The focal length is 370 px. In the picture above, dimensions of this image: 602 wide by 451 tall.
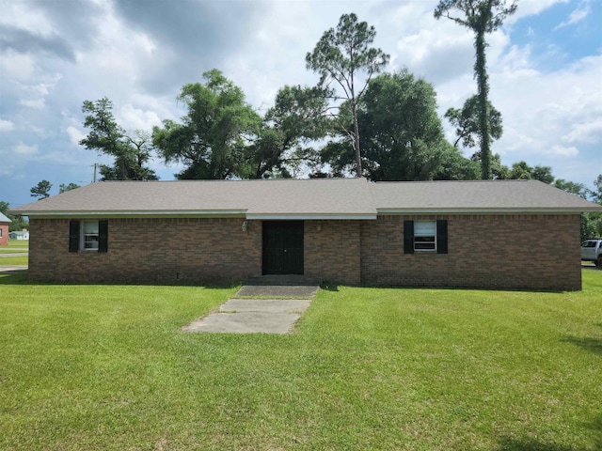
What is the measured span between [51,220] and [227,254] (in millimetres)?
6762

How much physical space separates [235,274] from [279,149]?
22.3 m

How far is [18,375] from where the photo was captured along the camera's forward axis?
4734 mm

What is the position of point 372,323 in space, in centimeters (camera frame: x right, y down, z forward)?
(144, 199, 748)

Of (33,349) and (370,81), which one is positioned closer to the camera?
(33,349)

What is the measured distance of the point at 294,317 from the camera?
26.7ft

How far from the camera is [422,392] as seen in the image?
4.33 m

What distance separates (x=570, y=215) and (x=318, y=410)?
41.3ft

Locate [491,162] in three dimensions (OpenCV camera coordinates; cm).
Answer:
(1741, -580, 3375)

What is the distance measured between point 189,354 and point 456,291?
901 cm

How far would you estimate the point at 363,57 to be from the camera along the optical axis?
29.8 meters

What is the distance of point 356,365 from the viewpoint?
517 cm

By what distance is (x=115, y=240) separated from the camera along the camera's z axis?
1345 cm

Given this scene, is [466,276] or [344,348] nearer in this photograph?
[344,348]

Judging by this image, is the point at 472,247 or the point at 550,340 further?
the point at 472,247

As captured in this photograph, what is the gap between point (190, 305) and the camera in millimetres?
9117

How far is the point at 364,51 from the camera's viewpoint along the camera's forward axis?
98.2ft

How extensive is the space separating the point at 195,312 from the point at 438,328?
5233 millimetres

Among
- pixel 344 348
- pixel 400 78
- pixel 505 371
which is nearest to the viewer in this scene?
pixel 505 371

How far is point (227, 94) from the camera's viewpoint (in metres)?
33.8

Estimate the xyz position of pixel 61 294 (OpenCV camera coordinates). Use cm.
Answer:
(-700, 202, 1079)

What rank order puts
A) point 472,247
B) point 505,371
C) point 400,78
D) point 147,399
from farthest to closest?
point 400,78, point 472,247, point 505,371, point 147,399

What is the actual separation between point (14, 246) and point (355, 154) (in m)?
41.9
